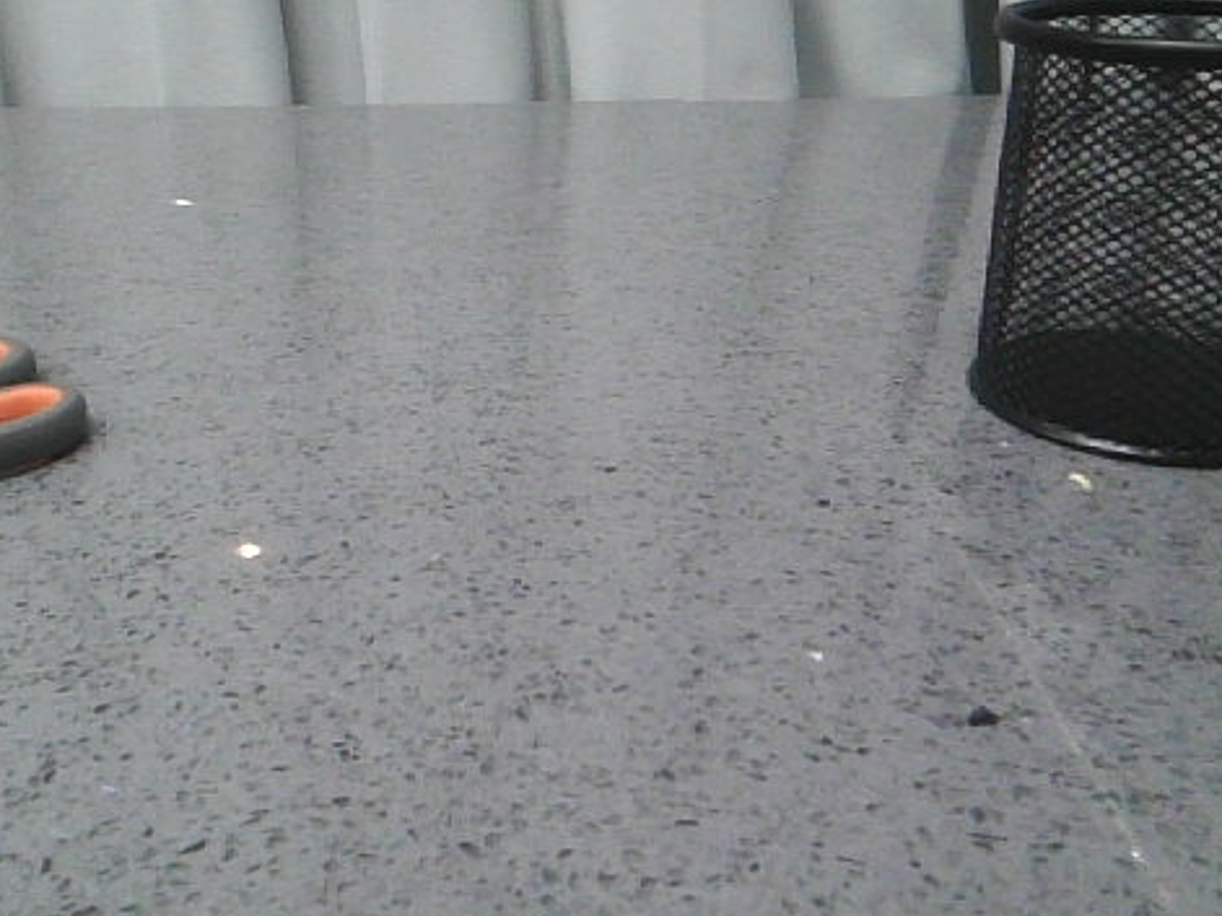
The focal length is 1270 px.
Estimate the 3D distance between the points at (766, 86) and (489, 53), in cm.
15.4
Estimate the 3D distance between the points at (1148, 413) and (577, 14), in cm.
47.7
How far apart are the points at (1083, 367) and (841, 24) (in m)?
0.488
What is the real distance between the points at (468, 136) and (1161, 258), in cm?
48.5
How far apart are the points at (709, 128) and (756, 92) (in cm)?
3.2
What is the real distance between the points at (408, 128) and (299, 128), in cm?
8.2
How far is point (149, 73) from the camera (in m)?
0.736
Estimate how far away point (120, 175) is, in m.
0.760
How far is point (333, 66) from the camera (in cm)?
73.9
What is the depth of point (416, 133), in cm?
71.3
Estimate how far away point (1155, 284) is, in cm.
28.4
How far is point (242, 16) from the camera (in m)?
0.687
